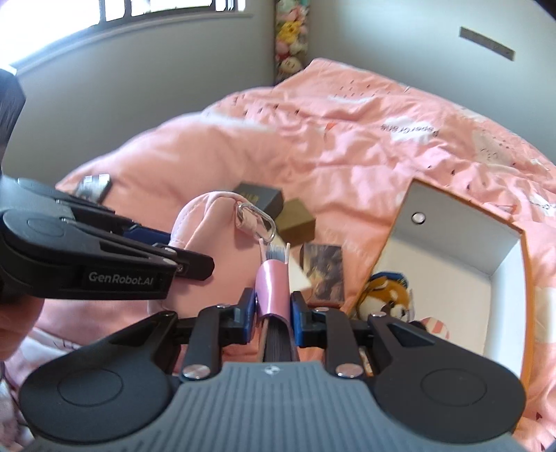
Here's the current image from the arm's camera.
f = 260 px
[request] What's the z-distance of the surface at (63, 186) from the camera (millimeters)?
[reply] Roughly 279 mm.
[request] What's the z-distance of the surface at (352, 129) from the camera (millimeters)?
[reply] Roughly 590 mm.
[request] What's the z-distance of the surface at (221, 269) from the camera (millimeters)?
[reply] Roughly 178 mm.
